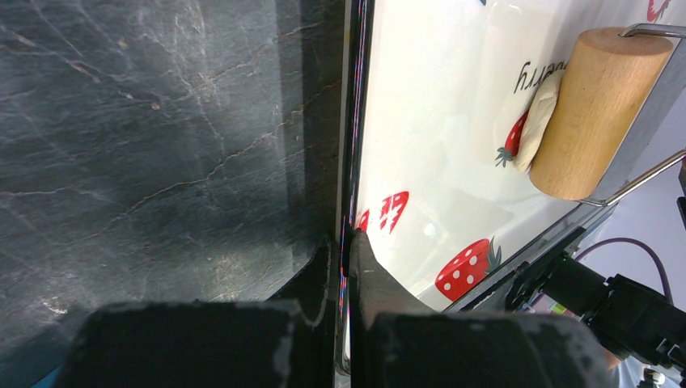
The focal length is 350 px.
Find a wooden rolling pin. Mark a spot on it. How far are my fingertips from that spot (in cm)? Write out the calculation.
Where the fingertips would meet: pixel (343, 239), depth ≈ 14.9 cm
Wooden rolling pin: pixel (616, 65), depth ≈ 16.6 cm
Ahead = object depth - fingertip depth = 16.6 - 14.9 = 1.7 cm
Right of the fingertips ≈ 13.0 cm
Down from the fingertips ≈ -8.1 cm
Straight-line distance = √(ahead² + right² + down²) = √(1.7² + 13.0² + (-8.1)²) = 15.4 cm
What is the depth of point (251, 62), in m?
0.093
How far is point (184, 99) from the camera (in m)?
0.087
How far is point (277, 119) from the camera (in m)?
0.106
